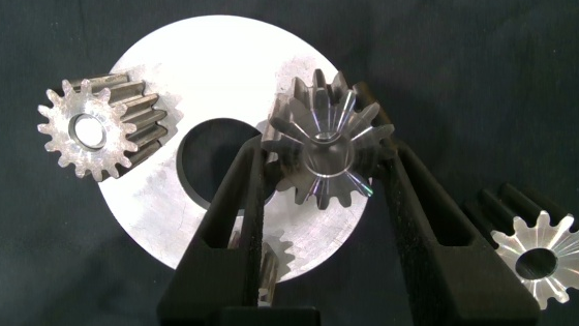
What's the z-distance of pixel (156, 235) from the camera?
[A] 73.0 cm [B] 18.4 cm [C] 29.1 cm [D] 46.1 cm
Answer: [B]
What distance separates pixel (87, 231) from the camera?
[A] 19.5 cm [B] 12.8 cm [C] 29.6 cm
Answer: [A]
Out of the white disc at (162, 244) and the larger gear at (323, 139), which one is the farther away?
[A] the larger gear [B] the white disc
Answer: [B]
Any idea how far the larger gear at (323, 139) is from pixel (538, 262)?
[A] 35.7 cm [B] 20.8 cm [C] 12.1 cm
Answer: [C]
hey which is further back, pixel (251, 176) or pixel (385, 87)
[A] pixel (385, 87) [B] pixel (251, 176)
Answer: [A]
